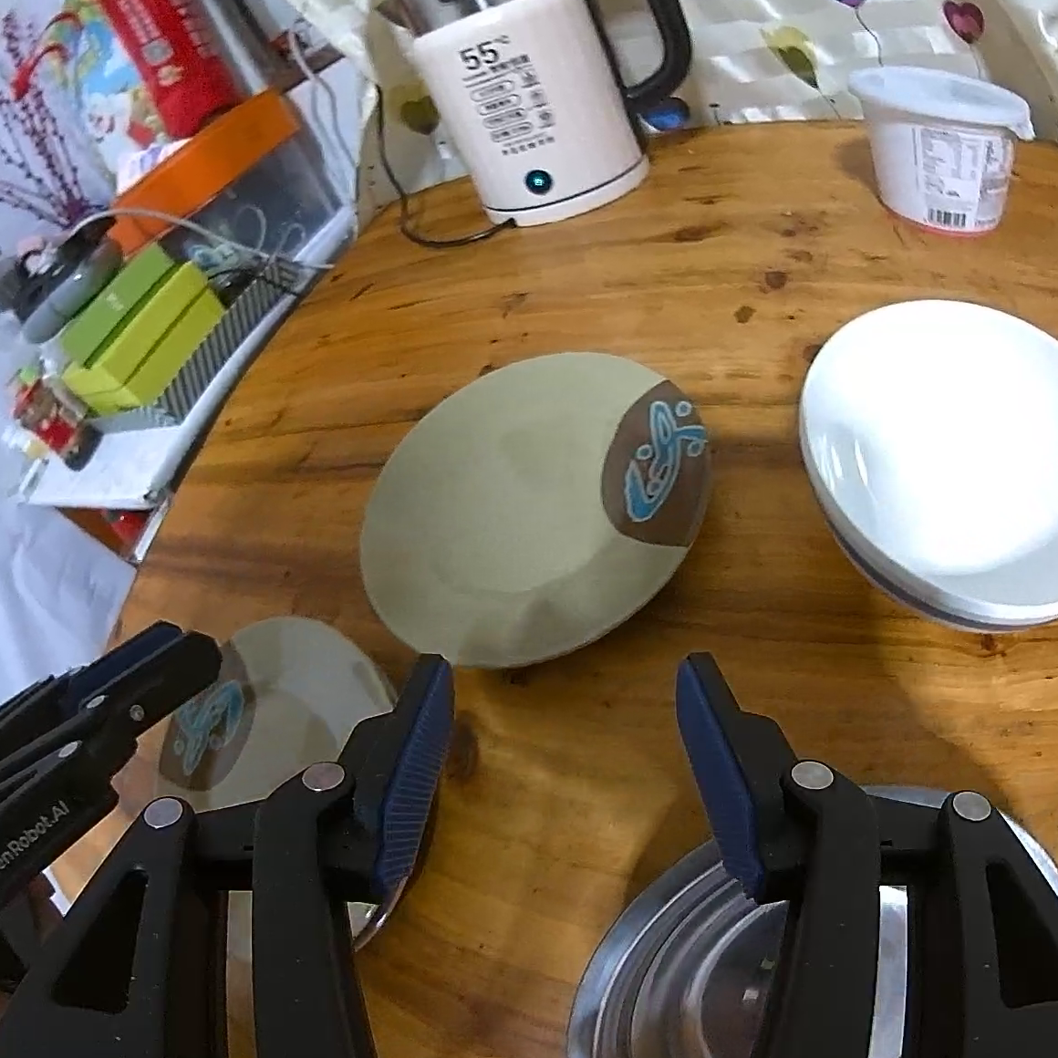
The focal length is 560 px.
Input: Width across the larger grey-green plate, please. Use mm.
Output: It's about 149 millimetres across.
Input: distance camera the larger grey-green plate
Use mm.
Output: Maybe 229 millimetres.
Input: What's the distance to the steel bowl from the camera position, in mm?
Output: Estimated at 108 millimetres.
